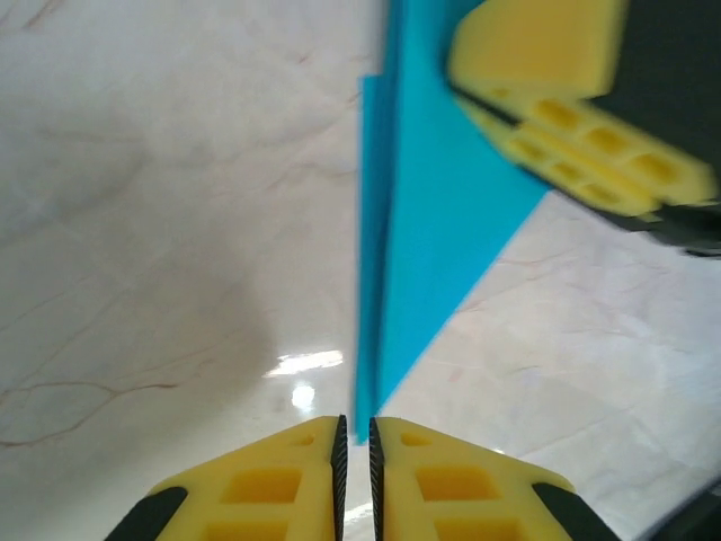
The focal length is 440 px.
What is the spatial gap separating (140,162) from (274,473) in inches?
2.42

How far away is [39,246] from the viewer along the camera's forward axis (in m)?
0.078

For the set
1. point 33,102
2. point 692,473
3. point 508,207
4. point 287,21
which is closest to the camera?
point 33,102

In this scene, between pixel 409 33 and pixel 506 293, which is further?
pixel 506 293

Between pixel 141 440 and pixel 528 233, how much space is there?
0.426ft

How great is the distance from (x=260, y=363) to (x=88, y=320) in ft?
0.125

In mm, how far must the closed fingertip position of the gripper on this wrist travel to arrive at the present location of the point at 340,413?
29

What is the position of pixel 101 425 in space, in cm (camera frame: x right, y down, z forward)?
(-5.1, 3.1, 8.9)

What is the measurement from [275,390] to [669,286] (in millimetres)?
211

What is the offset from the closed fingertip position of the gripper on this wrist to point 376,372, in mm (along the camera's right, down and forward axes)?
(6, -7, 33)

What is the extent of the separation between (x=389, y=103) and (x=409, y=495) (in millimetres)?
89

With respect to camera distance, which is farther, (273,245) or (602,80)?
(273,245)

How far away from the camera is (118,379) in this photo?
0.089 meters

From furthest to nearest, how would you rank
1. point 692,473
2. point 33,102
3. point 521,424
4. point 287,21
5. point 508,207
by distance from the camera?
point 692,473, point 521,424, point 508,207, point 287,21, point 33,102

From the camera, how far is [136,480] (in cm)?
9.5

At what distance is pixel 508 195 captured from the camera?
5.50 inches

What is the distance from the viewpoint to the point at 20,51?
0.235ft

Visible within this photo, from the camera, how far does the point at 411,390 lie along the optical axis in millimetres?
135

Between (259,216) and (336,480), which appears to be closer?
(336,480)

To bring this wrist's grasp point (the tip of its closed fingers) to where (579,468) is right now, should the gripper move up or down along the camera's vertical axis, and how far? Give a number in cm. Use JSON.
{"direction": "down", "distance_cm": 5.6}

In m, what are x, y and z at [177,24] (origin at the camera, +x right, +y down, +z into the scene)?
(-0.033, -0.047, 0.083)

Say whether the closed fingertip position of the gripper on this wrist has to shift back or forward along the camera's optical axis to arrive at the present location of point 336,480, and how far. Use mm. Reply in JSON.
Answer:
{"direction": "back", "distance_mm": 19}

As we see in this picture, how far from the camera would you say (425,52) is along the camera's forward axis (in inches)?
4.33

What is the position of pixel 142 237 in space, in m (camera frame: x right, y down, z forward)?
(-0.042, -0.007, 0.087)

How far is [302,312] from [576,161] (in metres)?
0.077

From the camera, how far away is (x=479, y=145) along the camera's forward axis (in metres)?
0.127

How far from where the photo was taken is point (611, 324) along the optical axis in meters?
0.194
